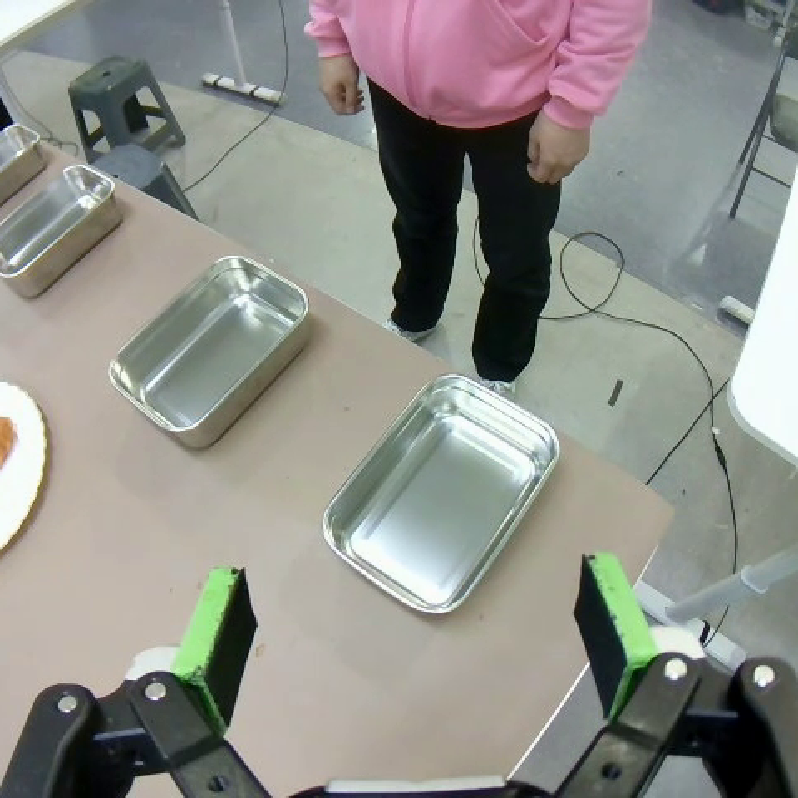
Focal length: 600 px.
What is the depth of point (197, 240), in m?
0.680
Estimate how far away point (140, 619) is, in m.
0.471
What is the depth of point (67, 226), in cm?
70.7
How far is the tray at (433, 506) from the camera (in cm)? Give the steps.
Actual size: about 13.0 cm
Edges: (377, 444), (508, 537)
Apparent size = sqrt((508 - 377)^2 + (537 - 444)^2) = 161 px
Distance = focal length * actual size / apparent size = 600 * 13.0 / 161 = 48.4 cm
